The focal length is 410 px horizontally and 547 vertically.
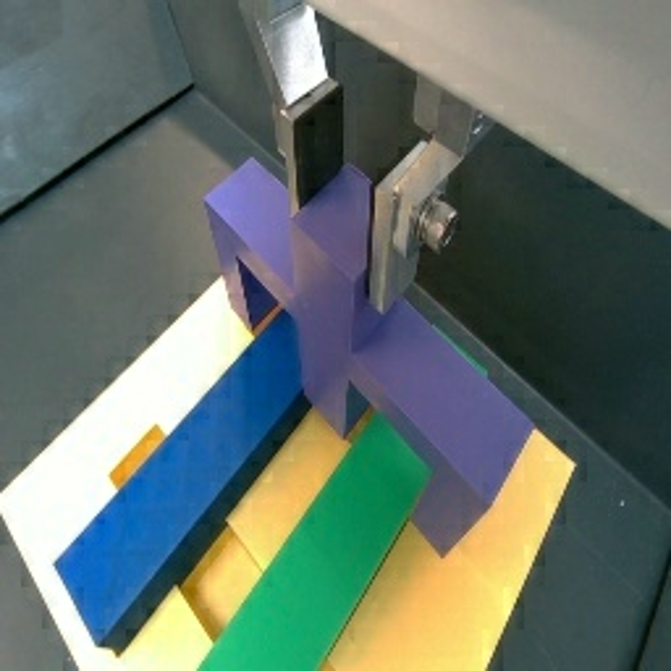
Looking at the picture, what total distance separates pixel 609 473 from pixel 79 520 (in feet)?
1.113

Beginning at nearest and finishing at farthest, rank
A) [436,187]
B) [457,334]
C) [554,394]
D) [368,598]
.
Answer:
[436,187], [368,598], [554,394], [457,334]

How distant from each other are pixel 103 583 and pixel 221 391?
0.272 ft

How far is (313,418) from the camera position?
0.242 m

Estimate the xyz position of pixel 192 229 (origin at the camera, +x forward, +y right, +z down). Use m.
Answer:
(0.375, -0.124, -0.073)

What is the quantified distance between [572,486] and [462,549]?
0.122 m

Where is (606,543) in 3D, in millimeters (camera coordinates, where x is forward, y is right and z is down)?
(267, 184, 104)

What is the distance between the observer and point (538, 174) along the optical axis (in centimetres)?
24.6

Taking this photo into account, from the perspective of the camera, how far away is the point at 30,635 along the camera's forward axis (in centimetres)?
24.0

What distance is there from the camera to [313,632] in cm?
17.2

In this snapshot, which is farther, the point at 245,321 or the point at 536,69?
the point at 245,321

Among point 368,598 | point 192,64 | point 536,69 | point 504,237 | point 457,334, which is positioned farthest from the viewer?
point 192,64

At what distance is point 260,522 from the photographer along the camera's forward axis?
21.7 cm

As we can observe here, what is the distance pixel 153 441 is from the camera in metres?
0.241

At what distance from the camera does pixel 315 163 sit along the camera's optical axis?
144mm

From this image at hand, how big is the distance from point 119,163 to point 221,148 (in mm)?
103

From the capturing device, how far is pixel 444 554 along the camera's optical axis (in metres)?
0.205

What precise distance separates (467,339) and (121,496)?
0.258 metres

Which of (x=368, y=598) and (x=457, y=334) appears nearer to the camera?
(x=368, y=598)

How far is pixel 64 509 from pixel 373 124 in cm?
27.4

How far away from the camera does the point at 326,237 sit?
143mm

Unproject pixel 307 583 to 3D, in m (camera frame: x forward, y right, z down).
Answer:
(0.180, -0.009, 0.082)

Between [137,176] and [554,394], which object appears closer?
[554,394]
